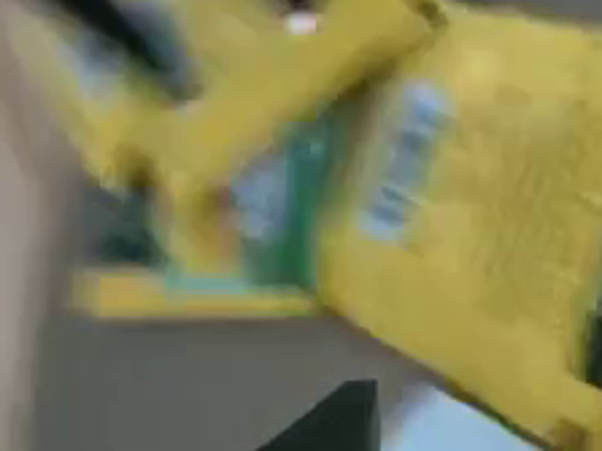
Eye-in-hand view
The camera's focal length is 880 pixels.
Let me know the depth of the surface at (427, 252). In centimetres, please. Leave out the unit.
16

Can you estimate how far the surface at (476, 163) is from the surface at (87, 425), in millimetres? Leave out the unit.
129

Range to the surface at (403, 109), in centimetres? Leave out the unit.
17

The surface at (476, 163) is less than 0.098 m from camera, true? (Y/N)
N

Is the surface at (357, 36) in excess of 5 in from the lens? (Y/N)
Y

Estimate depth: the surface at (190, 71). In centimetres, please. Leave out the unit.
21

